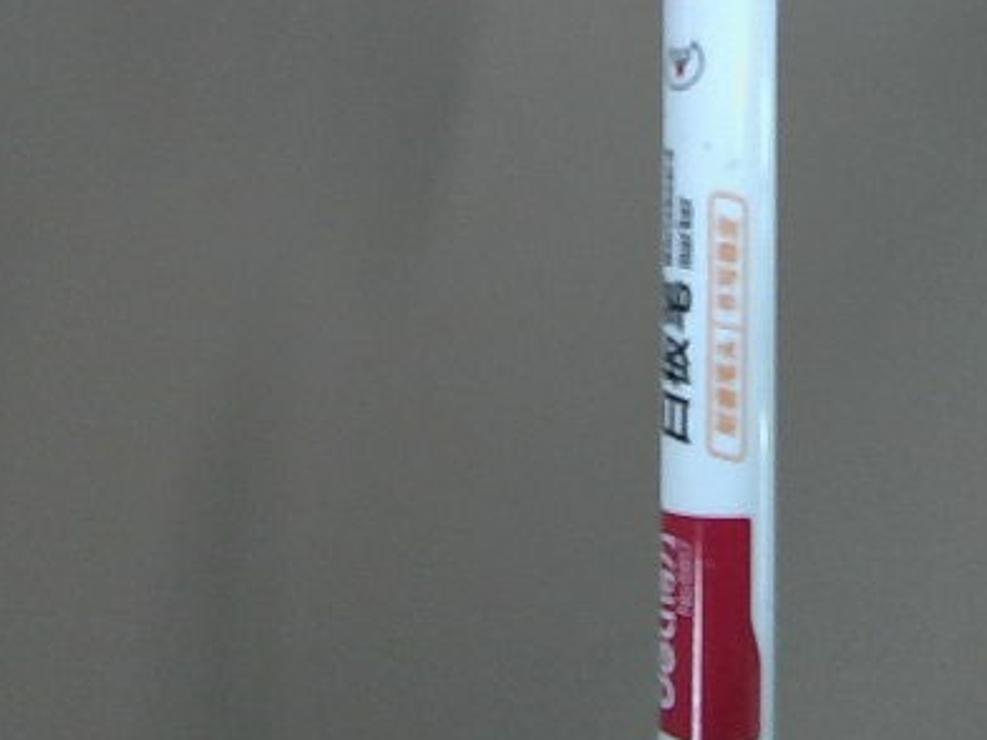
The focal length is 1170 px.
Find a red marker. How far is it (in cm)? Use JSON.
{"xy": [716, 572], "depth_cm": 13.3}
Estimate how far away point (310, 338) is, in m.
0.303
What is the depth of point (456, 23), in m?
0.314
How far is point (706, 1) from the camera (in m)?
0.136
